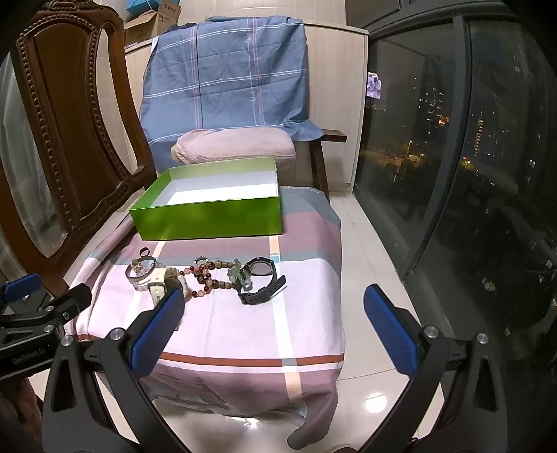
Prompt: what is distance between the point at (243, 46) and the point at (139, 282)
(Unit: cm) Digits only.
Response: 117.8

Prompt: Estimate the distance that separates the point at (295, 325) and the point at (231, 213). (Unit: cm) Digits only.
Response: 19.6

Prompt: Tell me if the point at (250, 145) is farther away than the point at (118, 277). Reply YES or NO.
Response: YES.

Prompt: Which sits closer to the camera, the point at (231, 213) or the point at (295, 325), in this frame?
Response: point at (295, 325)

Prompt: Compared with the point at (431, 256), is the point at (243, 46) closer to the camera? Reply YES or NO.
Response: NO.

Prompt: Tell me if the point at (139, 282) is nearer to the camera than 16 centimeters. Reply YES or NO.
Response: NO.

